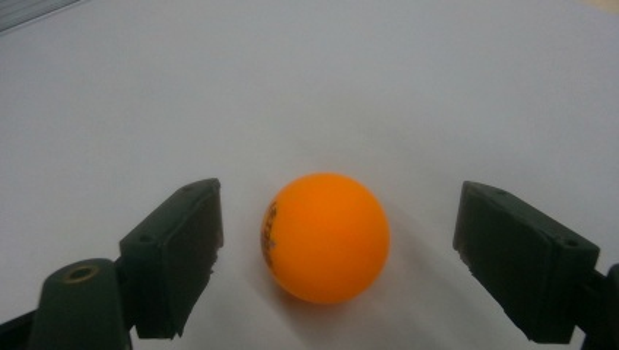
1. Where in the image do you see the orange ball, and how far from the camera (in cm)? Not visible? Then just say "absent".
(326,236), 8.6 cm
